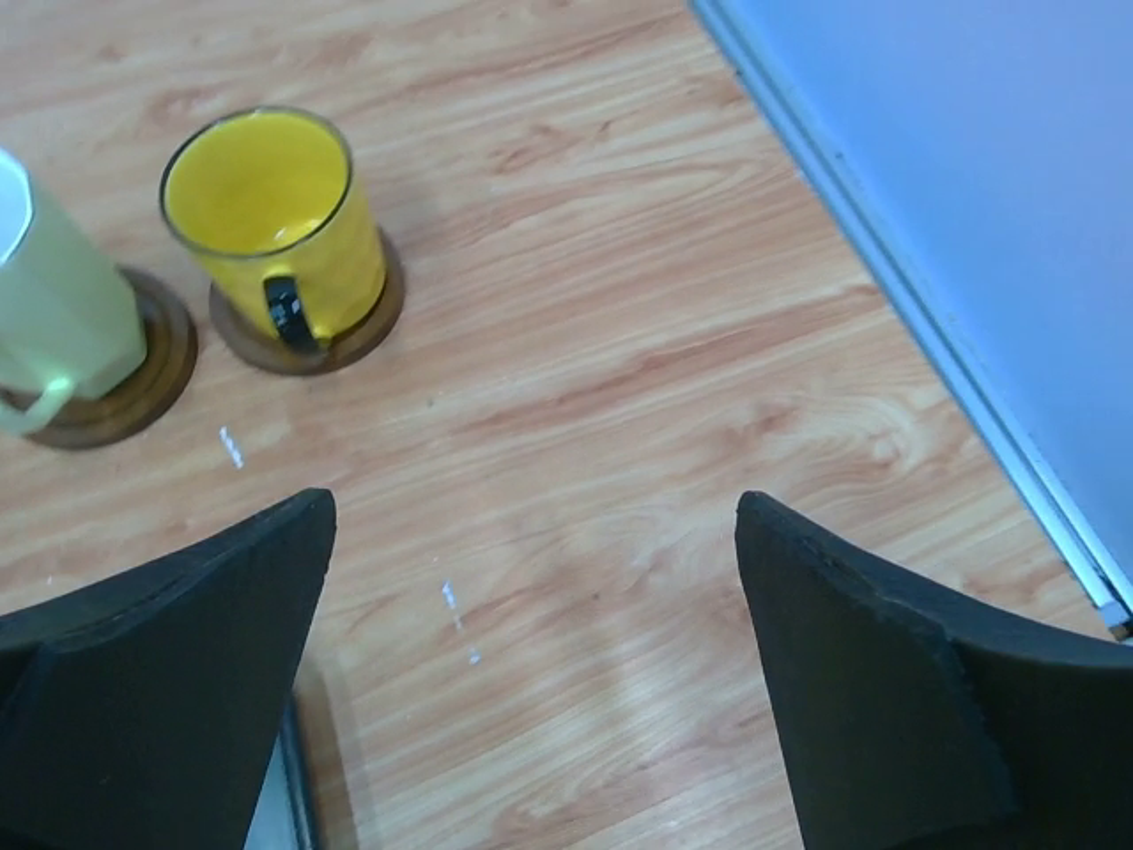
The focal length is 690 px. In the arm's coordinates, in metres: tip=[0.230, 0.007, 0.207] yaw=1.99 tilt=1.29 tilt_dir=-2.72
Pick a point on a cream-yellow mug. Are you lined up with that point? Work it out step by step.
Cream-yellow mug: at (261, 193)
Going straight down, the gripper lands at: (546, 629)
Offset right in the image ≈ -0.152 m
Offset up in the image ≈ 0.213 m
Image right, in the arm's axes = (cos(yaw), sin(yaw)) = (cos(1.99), sin(1.99)) = (-0.407, 0.913)
Image up, in the arm's axes = (-sin(yaw), cos(yaw)) = (-0.913, -0.407)
Move = offset right * image right + offset up * image up = -0.152 * (-0.407, 0.913) + 0.213 * (-0.913, -0.407) = (-0.133, -0.225) m
New position = tip + move = (0.230, 0.007) + (-0.133, -0.225) = (0.097, -0.218) m
Distance to move = sqrt((-0.133)^2 + (-0.225)^2) = 0.261 m
Lined up (within 0.02 m)? 0.261 >= 0.02, so no
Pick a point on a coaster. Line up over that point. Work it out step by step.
Coaster: at (257, 349)
Going straight down, the gripper lands at: (546, 629)
Offset right in the image ≈ -0.160 m
Offset up in the image ≈ 0.146 m
Image right, in the arm's axes = (cos(yaw), sin(yaw)) = (cos(1.99), sin(1.99)) = (-0.407, 0.913)
Image up, in the arm's axes = (-sin(yaw), cos(yaw)) = (-0.913, -0.407)
Move = offset right * image right + offset up * image up = -0.160 * (-0.407, 0.913) + 0.146 * (-0.913, -0.407) = (-0.068, -0.206) m
New position = tip + move = (0.230, 0.007) + (-0.068, -0.206) = (0.162, -0.199) m
Distance to move = sqrt((-0.068)^2 + (-0.206)^2) = 0.217 m
Lined up before moving (within 0.02 m)? 0.217 >= 0.02, so no
